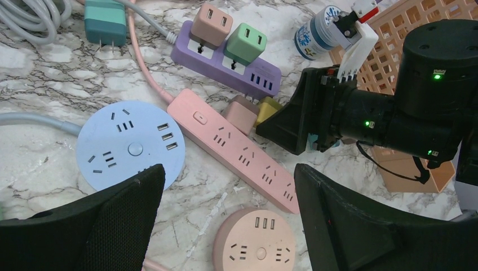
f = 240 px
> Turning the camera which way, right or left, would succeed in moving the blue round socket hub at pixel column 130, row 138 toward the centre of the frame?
Left.
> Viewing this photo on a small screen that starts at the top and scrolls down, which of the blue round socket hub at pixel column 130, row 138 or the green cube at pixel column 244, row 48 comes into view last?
The blue round socket hub.
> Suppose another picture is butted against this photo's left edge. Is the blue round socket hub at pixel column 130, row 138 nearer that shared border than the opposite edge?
Yes.
